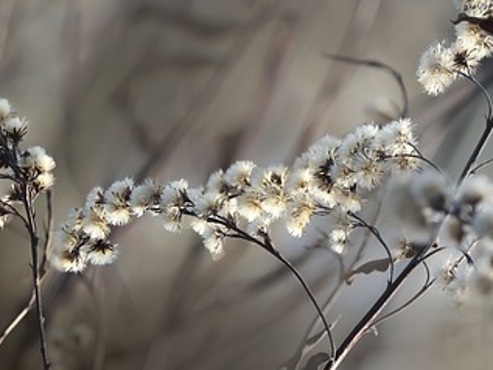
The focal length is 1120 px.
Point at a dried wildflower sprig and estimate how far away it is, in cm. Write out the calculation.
Pixel: (248, 198)
Edge pixels: (55, 241), (419, 157)
Span in pixels = sqrt((419 - 55)**2 + (241 - 157)**2) = 374 px
Actual span ~ 10.0 cm
Depth = focal length * actual span / span in pixels = 1120 * 10.0 / 374 = 29.9 cm
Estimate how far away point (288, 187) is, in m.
0.301
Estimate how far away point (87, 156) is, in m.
0.360
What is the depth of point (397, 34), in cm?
35.9
